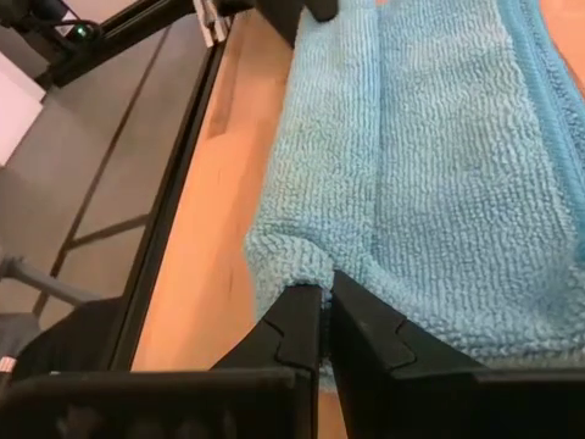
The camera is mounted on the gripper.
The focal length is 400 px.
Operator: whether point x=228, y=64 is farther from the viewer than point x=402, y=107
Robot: Yes
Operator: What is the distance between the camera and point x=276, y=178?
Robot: 13.4 centimetres
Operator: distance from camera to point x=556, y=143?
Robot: 12.0 centimetres
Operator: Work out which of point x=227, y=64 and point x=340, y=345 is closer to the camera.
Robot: Point x=340, y=345
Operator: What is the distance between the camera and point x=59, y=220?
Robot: 213.6 centimetres
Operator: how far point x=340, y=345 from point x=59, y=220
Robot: 241.3 centimetres
